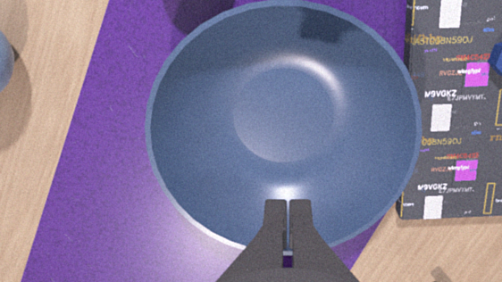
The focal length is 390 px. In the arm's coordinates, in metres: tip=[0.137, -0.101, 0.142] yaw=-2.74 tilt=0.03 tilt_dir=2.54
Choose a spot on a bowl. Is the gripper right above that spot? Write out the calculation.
Bowl: pixel (283, 121)
Going straight down, the gripper lands at: (285, 132)
Error right in the picture: about -0.001 m
Error up in the picture: about 0.008 m
Picture right, in the arm's axes = (cos(yaw), sin(yaw)) = (cos(-2.74), sin(-2.74)) = (-0.920, -0.391)
Picture up, in the arm's axes = (-sin(yaw), cos(yaw)) = (0.391, -0.920)
Move = error right * picture right + error up * picture up = -0.001 * (-0.920, -0.391) + 0.008 * (0.391, -0.920) = (0.004, -0.007) m
Goal = tip + move = (0.137, -0.101) + (0.004, -0.007) = (0.141, -0.108) m
Distance to move = sqrt(0.004^2 + (-0.007)^2) = 0.008 m
Lined up (within 0.02 m)? 0.008 < 0.02, so yes
